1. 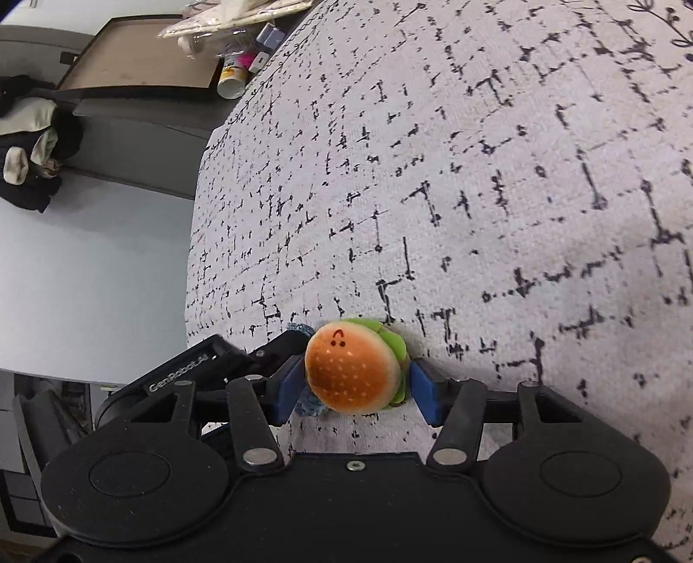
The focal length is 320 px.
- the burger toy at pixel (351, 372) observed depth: 0.14 meters
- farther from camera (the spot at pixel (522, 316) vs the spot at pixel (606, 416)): the spot at pixel (522, 316)
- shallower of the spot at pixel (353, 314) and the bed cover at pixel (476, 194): the bed cover at pixel (476, 194)
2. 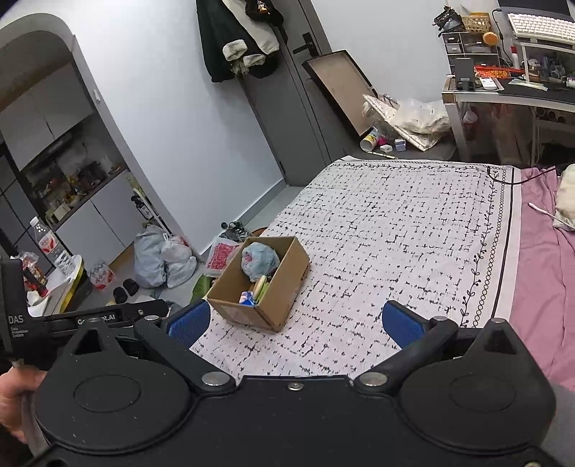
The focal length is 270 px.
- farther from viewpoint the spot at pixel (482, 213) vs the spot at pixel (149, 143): the spot at pixel (149, 143)
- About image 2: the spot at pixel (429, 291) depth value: 0.45 meters
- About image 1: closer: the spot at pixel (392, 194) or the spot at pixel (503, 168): the spot at pixel (503, 168)
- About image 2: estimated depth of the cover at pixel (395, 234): 0.61 meters
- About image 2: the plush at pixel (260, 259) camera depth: 0.62 meters
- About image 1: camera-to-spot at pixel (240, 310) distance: 0.32 meters
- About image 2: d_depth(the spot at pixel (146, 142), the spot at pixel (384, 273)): 0.78 meters
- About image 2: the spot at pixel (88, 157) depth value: 2.19 meters
